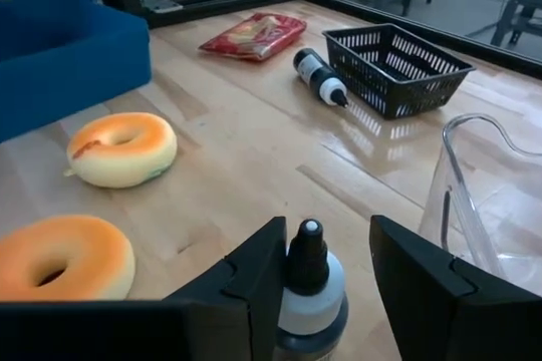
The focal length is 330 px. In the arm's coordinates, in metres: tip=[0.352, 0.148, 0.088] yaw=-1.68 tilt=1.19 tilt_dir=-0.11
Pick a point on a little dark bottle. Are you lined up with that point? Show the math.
Little dark bottle: at (308, 286)
Where the gripper would land if lowered straight down: (325, 353)
Gap right in the picture ≈ -0.010 m
Gap up in the picture ≈ -0.016 m, ignoring height (the point only appears above the landing spot because of the viewpoint)
Picture right, in the arm's axes = (cos(yaw), sin(yaw)) = (cos(-1.68), sin(-1.68)) = (-0.109, -0.994)
Picture up, in the arm's axes = (-sin(yaw), cos(yaw)) = (0.994, -0.109)
Move = gap right × picture right + gap up × picture up = -0.010 × (-0.109, -0.994) + (-0.016) × (0.994, -0.109) = (-0.015, 0.012) m
Target = tip + move = (0.352, 0.148) + (-0.015, 0.012) = (0.337, 0.160) m
Distance to move = √((-0.015)² + 0.012²) = 0.019 m
Lined up (within 0.02 m)? 0.019 < 0.02, so yes
